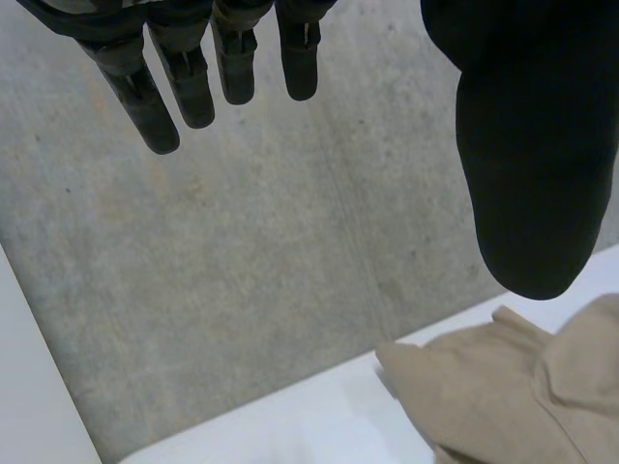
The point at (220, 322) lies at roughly 27.1 in from the camera.
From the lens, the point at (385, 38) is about 27.7 in away.
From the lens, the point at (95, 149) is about 24.6 in away.
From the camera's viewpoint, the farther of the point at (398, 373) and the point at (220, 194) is the point at (220, 194).
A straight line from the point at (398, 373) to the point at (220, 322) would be 12.9 in long.
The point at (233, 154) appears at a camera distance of 26.3 in.
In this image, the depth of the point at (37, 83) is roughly 23.7 in.
